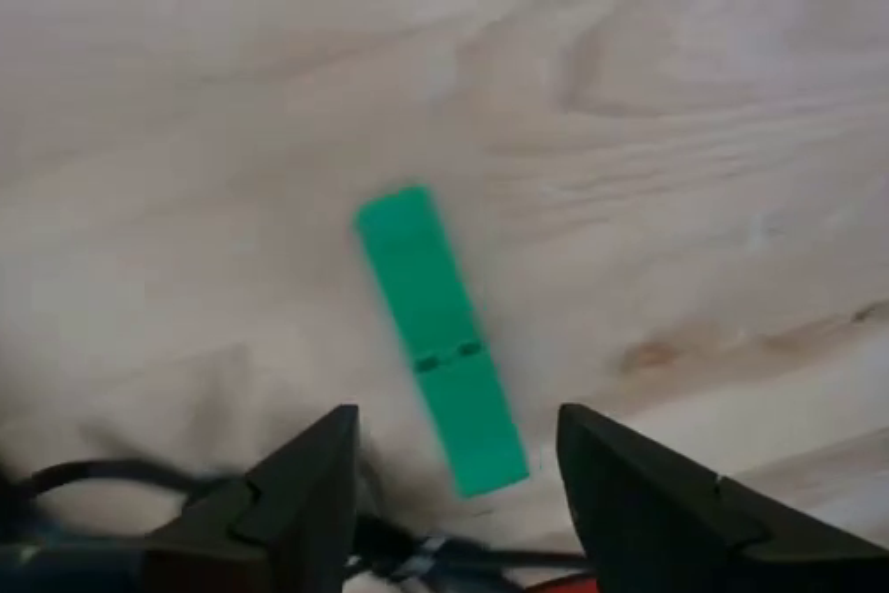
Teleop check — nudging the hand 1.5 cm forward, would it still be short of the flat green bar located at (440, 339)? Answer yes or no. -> Yes.
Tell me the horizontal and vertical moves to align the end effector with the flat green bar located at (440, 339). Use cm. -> 0.2 cm to the left; 0.7 cm up.
